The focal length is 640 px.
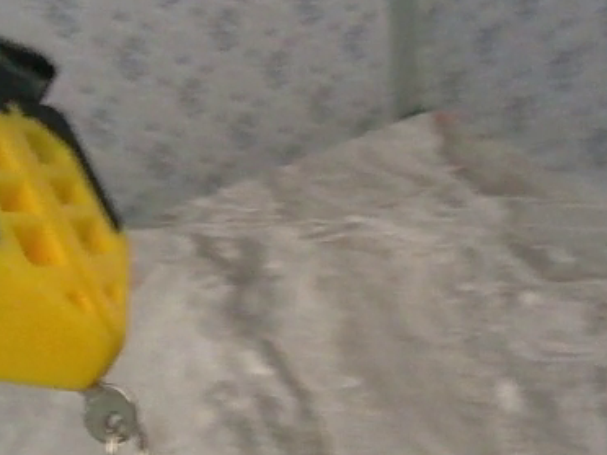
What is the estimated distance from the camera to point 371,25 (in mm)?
869

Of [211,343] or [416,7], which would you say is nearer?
[211,343]

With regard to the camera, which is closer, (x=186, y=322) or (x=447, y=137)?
(x=186, y=322)

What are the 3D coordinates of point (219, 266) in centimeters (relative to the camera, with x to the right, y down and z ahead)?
(-8.6, 4.0, 64.3)

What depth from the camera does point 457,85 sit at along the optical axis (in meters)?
0.842

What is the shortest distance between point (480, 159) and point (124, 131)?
16.47 inches

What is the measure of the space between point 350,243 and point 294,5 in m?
0.334

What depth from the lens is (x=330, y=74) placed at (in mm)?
870

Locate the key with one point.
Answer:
(110, 418)

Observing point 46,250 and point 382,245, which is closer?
point 46,250

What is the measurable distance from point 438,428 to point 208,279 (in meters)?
0.281

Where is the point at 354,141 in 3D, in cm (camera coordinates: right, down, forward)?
(6.5, -11.0, 83.8)

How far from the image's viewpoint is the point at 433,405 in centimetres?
45.6

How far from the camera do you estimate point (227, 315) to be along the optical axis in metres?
0.575

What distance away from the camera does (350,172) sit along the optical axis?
0.772 meters

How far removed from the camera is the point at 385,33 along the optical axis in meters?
0.884

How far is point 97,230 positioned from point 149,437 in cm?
35.2

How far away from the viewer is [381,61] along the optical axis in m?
0.901
